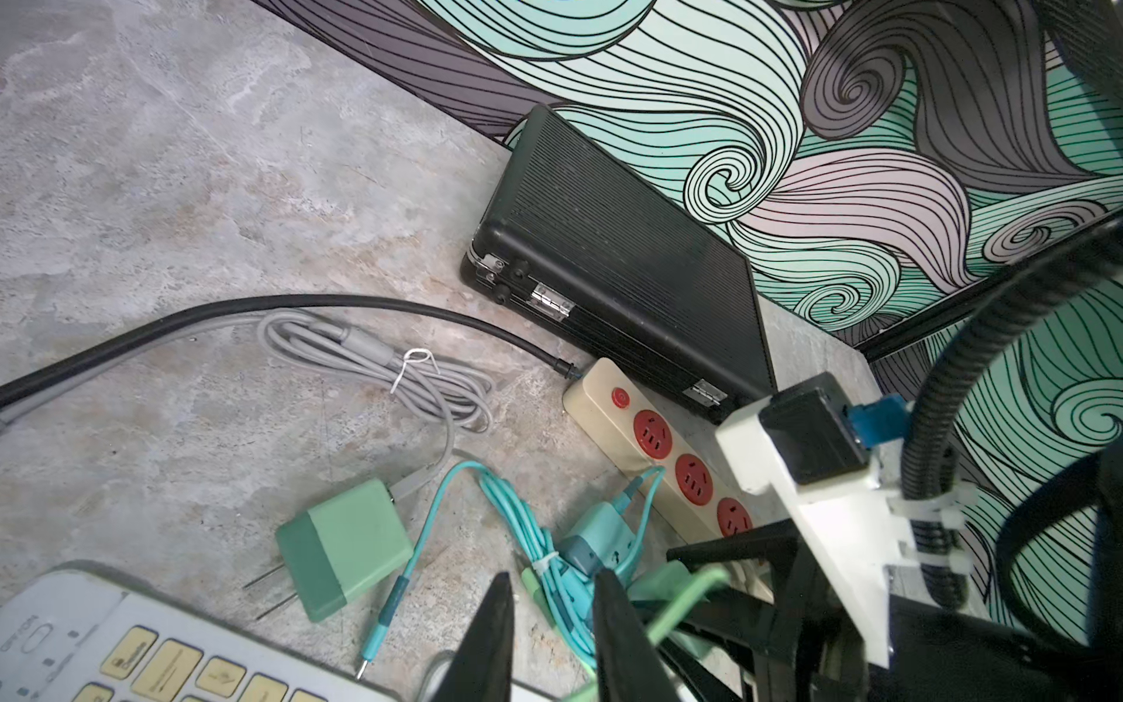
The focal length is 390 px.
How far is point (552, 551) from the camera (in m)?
0.220
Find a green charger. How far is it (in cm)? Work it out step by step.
Location: (345, 542)
Opposite edges: (323, 502), (365, 590)
Size in pixels = √((365 − 323)² + (590 − 502)²) = 98 px
Physical size ≈ 4.0 cm
Depth = focal length × physical size / size in pixels = 390 × 4.0 / 98 = 15.9 cm
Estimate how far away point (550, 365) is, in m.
0.318
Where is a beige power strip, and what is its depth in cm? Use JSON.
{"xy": [703, 510], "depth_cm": 28.9}
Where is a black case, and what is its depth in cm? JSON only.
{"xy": [586, 252], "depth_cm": 30.6}
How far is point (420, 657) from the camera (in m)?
0.189
